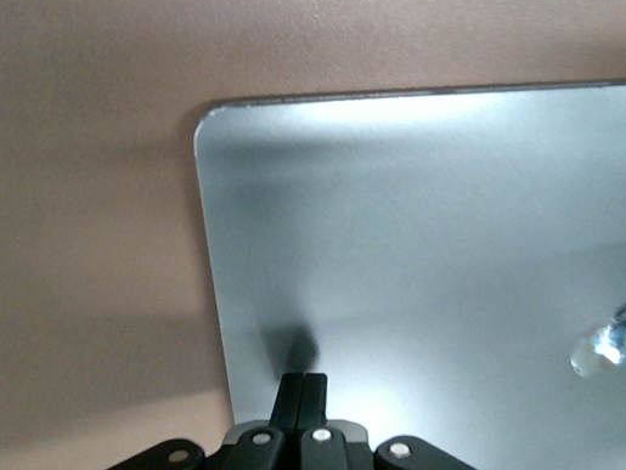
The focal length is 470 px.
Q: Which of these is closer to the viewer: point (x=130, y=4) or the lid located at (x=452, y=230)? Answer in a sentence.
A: It looks like point (x=130, y=4) is nearer.
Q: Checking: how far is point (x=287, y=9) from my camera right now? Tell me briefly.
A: 11.6 cm, roughly.
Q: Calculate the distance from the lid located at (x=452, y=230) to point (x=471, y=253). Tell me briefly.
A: About 1.3 cm apart.
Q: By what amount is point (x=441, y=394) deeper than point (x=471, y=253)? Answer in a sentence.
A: Point (x=441, y=394) is farther by 3.1 cm.
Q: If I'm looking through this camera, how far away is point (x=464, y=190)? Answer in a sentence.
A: It's roughly 14.9 cm from the lens.
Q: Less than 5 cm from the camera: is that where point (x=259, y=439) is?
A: No
